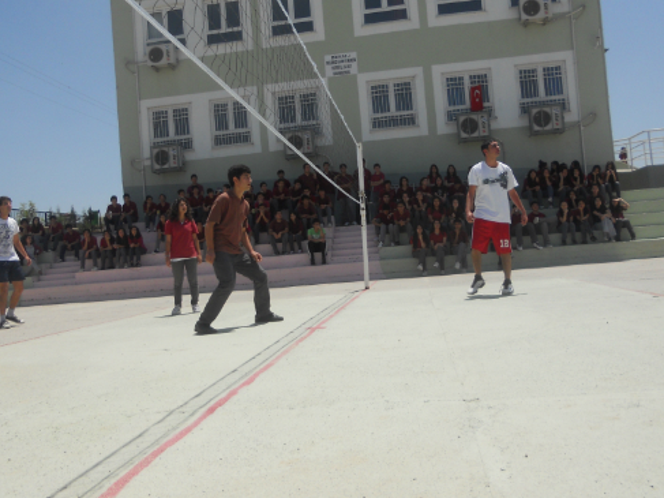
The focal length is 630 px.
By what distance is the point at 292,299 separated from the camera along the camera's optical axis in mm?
10228

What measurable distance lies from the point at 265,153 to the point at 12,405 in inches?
665

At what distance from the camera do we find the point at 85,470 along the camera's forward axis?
236 cm

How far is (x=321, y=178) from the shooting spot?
18.4 metres

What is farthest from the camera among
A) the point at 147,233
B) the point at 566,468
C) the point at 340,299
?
the point at 147,233

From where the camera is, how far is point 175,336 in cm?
600

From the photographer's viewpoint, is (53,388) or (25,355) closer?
(53,388)

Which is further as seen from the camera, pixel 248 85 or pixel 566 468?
pixel 248 85

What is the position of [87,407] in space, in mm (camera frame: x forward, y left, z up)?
(3279, 1282, -829)

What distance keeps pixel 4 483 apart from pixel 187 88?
63.2ft

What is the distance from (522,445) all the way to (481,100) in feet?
59.0

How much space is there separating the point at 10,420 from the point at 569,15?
770 inches

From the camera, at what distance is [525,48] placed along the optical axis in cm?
1896

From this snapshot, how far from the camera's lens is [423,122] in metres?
19.3

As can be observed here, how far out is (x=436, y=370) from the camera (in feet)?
11.7

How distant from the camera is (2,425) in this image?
303 cm

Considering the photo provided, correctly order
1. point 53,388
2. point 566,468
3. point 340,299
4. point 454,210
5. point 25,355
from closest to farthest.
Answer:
point 566,468
point 53,388
point 25,355
point 340,299
point 454,210

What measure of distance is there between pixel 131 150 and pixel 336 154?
273 inches

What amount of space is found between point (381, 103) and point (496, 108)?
3516 mm

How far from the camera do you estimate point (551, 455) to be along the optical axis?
2.23m

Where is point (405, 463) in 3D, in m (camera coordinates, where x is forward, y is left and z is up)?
(2.24, -0.26, -0.75)

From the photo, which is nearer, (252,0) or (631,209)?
(631,209)

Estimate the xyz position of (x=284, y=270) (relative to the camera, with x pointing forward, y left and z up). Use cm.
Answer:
(1504, 115, -52)
